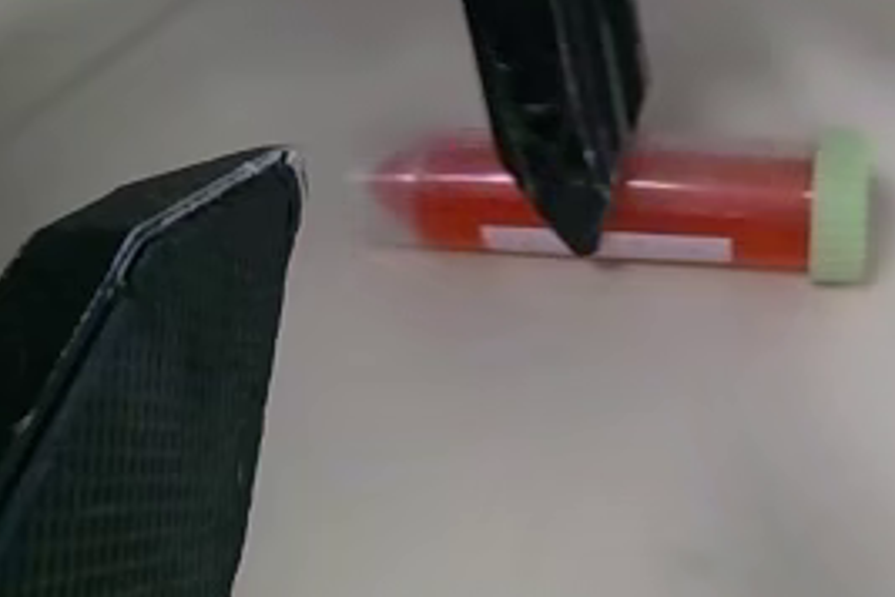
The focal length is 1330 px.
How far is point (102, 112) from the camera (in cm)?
34.8
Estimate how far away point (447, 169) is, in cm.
30.0
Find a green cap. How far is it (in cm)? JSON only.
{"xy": [846, 155], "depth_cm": 29.3}
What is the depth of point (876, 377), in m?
0.275
